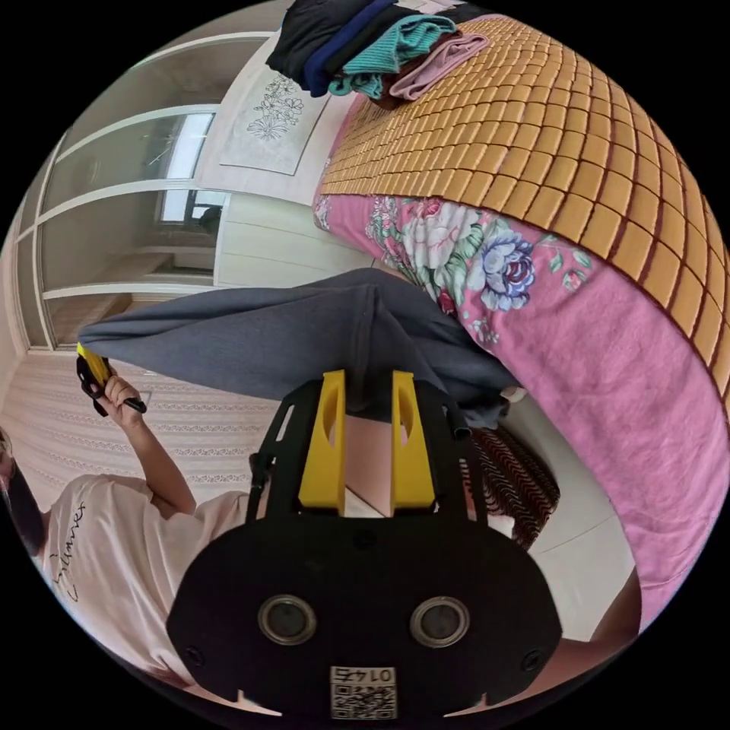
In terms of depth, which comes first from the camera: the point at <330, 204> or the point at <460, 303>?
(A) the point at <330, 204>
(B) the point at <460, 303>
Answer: B
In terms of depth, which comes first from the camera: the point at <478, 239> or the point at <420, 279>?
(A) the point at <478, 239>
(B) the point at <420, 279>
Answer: A
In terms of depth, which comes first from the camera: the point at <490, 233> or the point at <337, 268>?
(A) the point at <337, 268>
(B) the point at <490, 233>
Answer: B
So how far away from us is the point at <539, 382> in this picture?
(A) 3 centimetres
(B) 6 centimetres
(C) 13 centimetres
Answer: C
